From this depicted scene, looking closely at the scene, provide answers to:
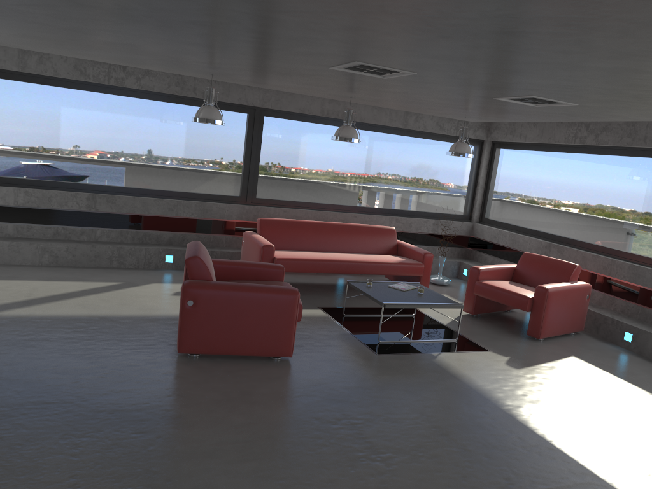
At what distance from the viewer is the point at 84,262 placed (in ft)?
25.1

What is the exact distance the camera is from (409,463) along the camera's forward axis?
12.0 ft

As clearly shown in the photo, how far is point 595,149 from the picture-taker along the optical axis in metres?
8.07

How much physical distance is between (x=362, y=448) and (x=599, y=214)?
19.3 ft

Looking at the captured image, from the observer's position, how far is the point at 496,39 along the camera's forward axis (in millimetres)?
3156

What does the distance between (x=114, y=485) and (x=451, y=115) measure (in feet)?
21.7

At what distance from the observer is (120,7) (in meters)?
3.52

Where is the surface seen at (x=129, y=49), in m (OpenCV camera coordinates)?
(-1.86, -1.84, 5.35)

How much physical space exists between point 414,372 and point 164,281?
3.70m

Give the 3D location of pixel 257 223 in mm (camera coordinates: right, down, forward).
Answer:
(-980, -305, 8083)

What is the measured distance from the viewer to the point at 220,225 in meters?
8.58

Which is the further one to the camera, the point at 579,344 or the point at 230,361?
the point at 579,344

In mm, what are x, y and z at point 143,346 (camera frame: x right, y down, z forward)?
(-1648, 917, 5100)

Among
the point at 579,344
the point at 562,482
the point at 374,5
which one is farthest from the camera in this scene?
the point at 579,344

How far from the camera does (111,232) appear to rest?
801cm

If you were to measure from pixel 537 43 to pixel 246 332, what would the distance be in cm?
325

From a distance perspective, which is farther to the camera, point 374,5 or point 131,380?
point 131,380

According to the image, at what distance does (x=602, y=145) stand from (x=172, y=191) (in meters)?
6.15

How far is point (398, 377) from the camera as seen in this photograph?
5091 millimetres

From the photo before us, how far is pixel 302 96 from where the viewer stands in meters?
8.67

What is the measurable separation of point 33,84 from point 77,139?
2.84 ft

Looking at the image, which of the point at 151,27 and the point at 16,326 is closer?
the point at 151,27

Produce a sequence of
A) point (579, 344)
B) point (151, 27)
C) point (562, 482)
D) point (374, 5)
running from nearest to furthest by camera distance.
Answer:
point (374, 5) < point (562, 482) < point (151, 27) < point (579, 344)
